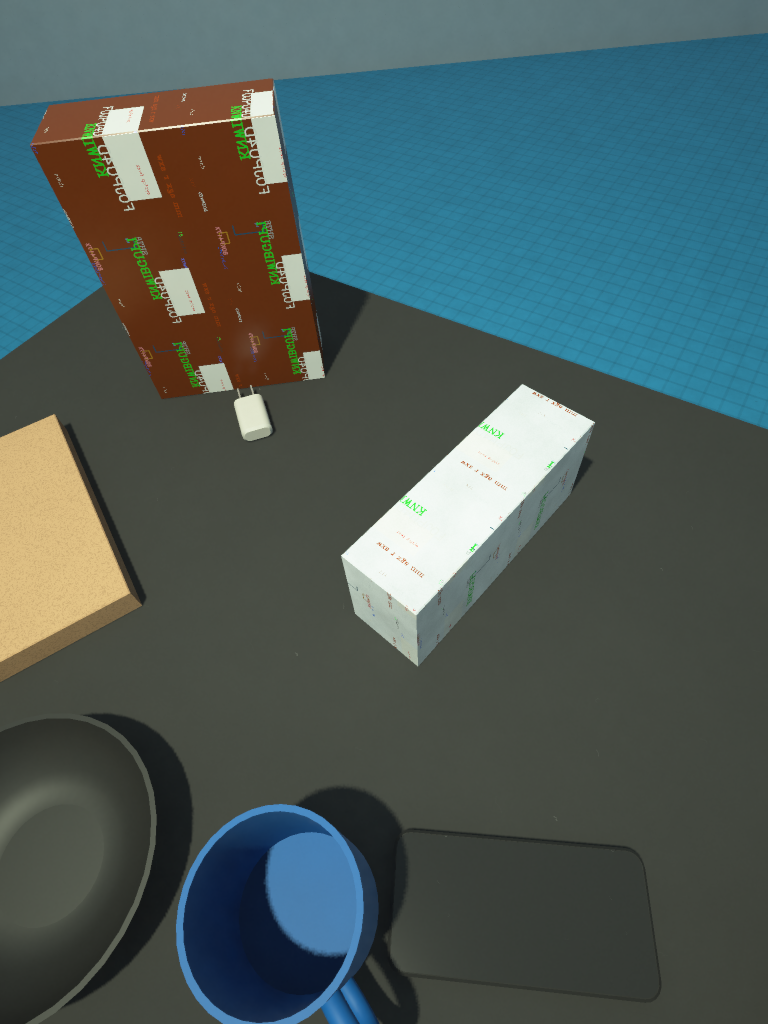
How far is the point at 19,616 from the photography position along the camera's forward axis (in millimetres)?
420

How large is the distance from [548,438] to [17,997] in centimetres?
43.7

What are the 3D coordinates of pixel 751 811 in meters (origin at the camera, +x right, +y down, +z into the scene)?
(0.217, 0.176, 0.344)

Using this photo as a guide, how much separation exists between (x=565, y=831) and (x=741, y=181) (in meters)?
2.264

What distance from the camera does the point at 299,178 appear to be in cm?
208.5

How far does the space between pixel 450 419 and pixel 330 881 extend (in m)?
0.368

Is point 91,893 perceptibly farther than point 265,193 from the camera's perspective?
No

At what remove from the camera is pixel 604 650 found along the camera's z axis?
40.3 centimetres

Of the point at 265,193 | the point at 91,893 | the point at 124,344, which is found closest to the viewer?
the point at 91,893

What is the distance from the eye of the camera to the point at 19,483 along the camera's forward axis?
1.610 feet

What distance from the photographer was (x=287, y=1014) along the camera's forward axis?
0.243m

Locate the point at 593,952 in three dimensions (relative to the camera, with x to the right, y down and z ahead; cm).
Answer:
(11.0, 23.0, 30.5)

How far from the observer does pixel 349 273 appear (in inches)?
68.70

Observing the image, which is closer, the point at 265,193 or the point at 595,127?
the point at 265,193

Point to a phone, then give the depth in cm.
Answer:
(522, 915), 31.6 cm

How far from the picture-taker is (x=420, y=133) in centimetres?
222.3

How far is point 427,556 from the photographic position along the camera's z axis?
35.4 cm

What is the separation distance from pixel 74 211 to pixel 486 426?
33.2cm
